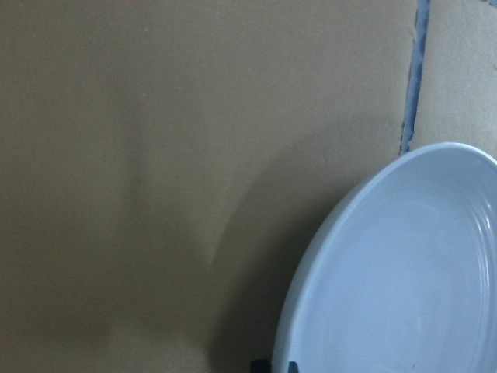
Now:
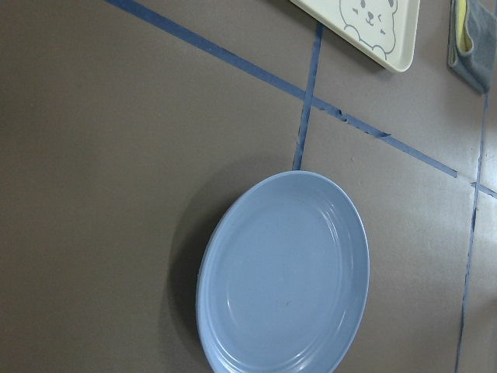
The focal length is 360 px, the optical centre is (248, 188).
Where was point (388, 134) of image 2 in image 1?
out of view
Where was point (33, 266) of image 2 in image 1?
out of view
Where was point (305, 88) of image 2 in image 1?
out of view
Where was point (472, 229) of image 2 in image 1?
out of view
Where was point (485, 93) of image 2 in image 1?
out of view
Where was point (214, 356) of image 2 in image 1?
out of view
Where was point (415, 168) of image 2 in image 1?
out of view
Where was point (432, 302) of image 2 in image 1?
out of view
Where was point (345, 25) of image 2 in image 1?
out of view
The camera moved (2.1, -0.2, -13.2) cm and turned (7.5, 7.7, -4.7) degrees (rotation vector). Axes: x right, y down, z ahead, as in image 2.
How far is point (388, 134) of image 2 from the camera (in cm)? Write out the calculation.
In image 1: out of view, so can't triangulate
Depth by eye ≈ 42.9 cm
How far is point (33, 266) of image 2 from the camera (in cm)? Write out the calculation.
In image 1: out of view, so can't triangulate
Depth by eye ≈ 22.1 cm
